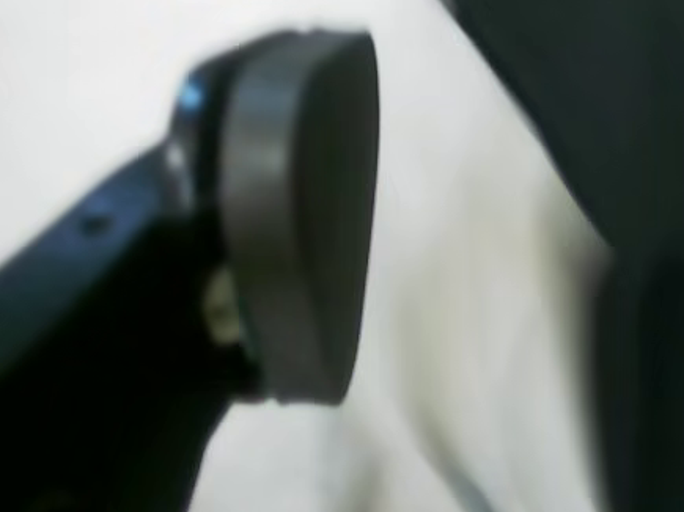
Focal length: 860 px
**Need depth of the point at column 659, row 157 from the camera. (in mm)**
I'd say 229 millimetres.

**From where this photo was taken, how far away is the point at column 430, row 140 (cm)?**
Its depth is about 25.9 centimetres.

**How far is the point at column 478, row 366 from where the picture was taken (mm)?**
Looks like 254 millimetres.

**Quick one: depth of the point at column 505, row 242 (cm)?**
25.0 centimetres from the camera.

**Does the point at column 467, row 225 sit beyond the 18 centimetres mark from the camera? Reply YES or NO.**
YES.

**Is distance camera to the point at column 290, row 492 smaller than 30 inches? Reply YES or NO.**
YES.

